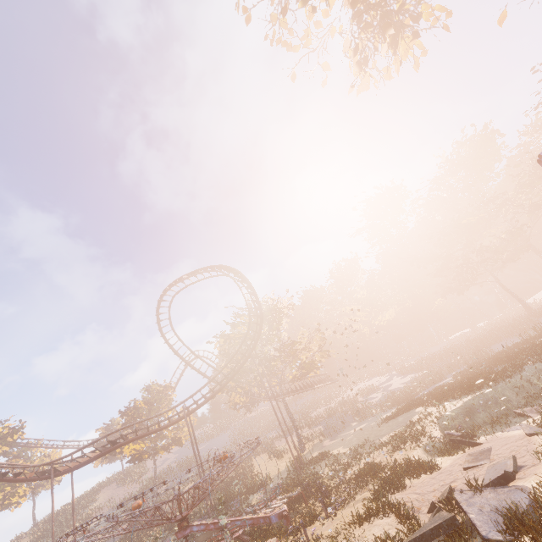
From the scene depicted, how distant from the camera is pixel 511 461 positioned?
8.77 metres

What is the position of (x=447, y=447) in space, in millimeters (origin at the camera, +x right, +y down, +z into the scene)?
(7885, 7885, 12102)

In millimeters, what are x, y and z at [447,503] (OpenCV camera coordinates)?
(5436, 7157, 8344)

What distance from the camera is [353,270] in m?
66.1

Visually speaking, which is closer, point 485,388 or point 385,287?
point 485,388

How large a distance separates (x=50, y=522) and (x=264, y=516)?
205 feet

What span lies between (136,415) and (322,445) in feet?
90.8

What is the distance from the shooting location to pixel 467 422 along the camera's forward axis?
47.8 ft

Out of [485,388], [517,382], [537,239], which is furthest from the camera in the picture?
[537,239]

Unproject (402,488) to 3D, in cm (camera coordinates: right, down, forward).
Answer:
(534, 880, 1098)

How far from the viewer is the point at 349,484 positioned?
45.8ft

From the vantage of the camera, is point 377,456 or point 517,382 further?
point 377,456

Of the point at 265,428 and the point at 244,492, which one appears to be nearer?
the point at 244,492

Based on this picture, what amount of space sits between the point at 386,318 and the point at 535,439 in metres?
61.3

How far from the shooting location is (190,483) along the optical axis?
41188mm

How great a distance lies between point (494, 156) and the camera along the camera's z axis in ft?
182

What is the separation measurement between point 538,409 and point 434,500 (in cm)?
696

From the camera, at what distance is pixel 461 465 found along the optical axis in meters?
10.7

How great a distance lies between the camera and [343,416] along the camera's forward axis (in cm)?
3950

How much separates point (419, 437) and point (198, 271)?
2601 cm

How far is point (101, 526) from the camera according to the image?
3819 centimetres

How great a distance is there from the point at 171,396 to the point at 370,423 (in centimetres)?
3153

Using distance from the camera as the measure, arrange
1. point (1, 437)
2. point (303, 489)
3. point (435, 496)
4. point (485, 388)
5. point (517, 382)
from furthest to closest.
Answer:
point (1, 437) > point (303, 489) > point (485, 388) > point (517, 382) > point (435, 496)
